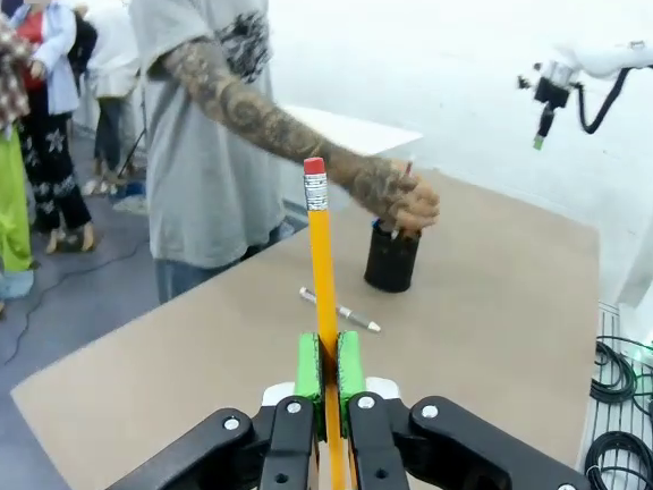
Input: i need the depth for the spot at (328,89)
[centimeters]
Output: Approx. 237.1 cm.
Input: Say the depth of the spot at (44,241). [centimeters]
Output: Approx. 219.3 cm.
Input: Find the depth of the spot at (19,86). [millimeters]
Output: Approx. 1423 mm.
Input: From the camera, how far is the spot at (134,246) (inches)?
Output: Approx. 89.7 in.
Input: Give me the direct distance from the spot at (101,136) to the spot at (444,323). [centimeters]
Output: Approx. 306.7 cm.
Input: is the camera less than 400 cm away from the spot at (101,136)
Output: Yes.
